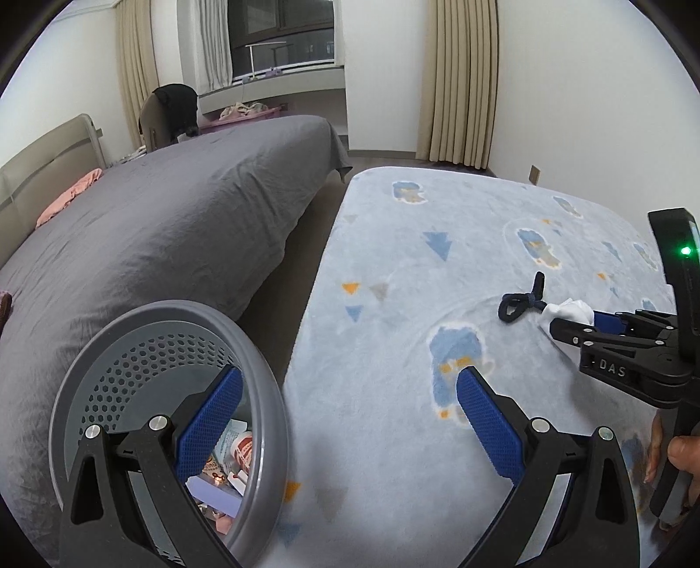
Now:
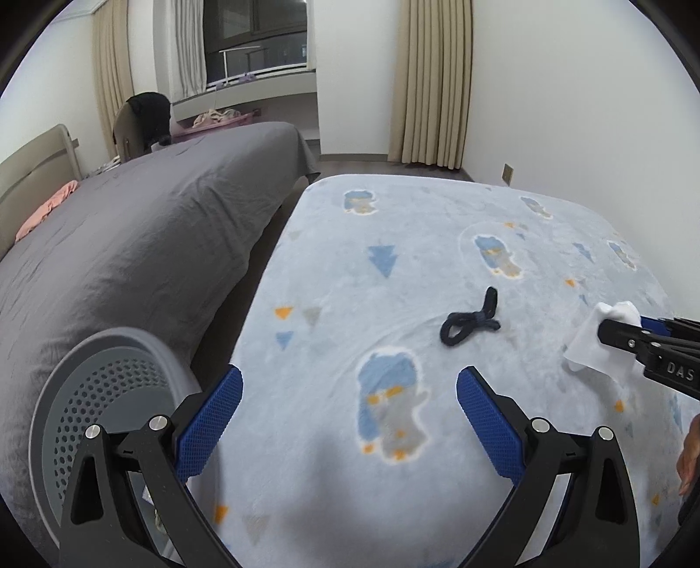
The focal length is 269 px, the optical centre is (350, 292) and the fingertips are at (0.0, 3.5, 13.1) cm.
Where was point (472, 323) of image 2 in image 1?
[525, 303]
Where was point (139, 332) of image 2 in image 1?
[195, 304]
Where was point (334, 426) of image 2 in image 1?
[410, 394]
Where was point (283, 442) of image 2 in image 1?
[361, 411]
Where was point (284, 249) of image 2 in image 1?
[343, 231]
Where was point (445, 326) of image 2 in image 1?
[502, 305]
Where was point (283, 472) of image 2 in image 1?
[363, 441]
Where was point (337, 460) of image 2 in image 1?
[415, 426]
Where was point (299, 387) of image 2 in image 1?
[374, 357]
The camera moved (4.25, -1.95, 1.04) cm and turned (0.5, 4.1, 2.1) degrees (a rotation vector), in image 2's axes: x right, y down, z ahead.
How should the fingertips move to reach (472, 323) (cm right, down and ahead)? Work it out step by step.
Same point in image 1: (525, 303)
Lens distortion: too large to triangulate
Depth by eye ≈ 20.8 cm
Right of the camera ≈ 10.2 cm
Down from the camera ≈ 2.6 cm
Offset = (right, down, depth) - fingertips = (10.2, 2.6, 20.8) - (0.0, 3.5, 13.1) = (10.2, -0.9, 7.7) cm
Would the fingertips close on that exact spot? no
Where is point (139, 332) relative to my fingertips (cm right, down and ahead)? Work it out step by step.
Same point in image 1: (195, 304)
Lens distortion: too large to triangulate
Depth by eye ≈ 18.8 cm
Right of the camera ≈ -19.3 cm
Down from the camera ≈ 3.7 cm
Offset = (right, down, depth) - fingertips = (-19.3, 3.7, 18.8) - (0.0, 3.5, 13.1) = (-19.3, 0.2, 5.7) cm
Would the fingertips close on that exact spot? no
